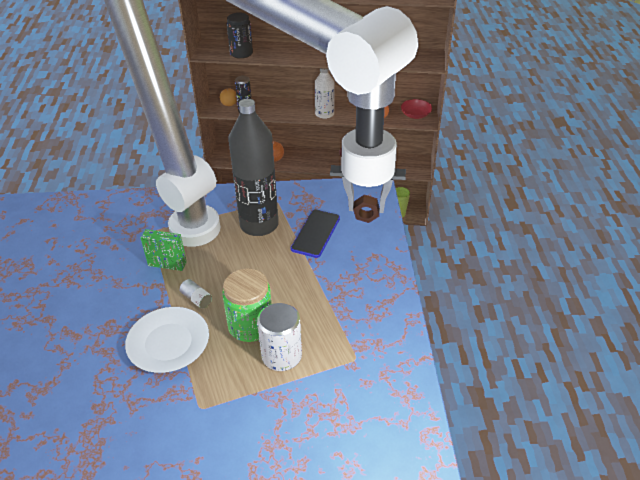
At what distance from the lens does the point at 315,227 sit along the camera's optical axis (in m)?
1.459

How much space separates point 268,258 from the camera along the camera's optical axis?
140.2 cm

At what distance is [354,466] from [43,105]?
9.384 feet

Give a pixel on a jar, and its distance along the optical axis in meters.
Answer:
[245,302], 1.162 meters

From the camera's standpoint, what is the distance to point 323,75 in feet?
7.434

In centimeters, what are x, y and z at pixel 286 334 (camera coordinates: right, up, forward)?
(-5.7, -16.1, 111.9)

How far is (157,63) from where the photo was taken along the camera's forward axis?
1.207 metres

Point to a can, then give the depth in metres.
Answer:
[280, 336], 1.118 metres

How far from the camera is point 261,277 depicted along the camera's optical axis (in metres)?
1.199

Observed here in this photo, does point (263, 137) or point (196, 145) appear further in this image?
point (196, 145)

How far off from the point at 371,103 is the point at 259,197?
53.3 centimetres

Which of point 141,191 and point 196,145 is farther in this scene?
point 196,145

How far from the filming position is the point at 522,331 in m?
2.219

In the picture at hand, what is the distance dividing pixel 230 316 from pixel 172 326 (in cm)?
13.9

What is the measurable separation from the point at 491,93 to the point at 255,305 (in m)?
2.513

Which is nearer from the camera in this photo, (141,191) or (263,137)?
(263,137)

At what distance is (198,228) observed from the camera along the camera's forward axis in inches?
55.98

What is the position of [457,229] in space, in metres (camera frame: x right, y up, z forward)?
(0.541, 0.041, 2.592)

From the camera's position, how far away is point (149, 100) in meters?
1.233
